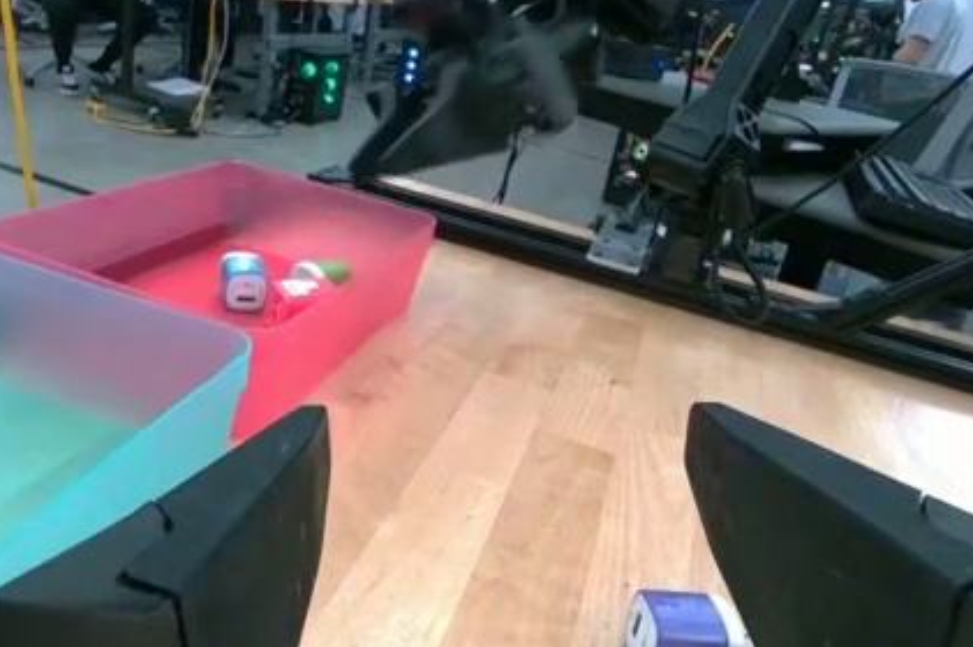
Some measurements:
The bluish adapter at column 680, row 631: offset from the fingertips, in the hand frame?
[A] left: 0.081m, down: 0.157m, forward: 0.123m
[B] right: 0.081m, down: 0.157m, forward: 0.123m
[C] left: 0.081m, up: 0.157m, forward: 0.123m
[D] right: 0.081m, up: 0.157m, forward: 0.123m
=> [B]
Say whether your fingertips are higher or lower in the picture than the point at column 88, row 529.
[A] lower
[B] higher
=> [B]
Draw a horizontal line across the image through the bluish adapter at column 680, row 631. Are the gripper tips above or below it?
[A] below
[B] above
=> [B]
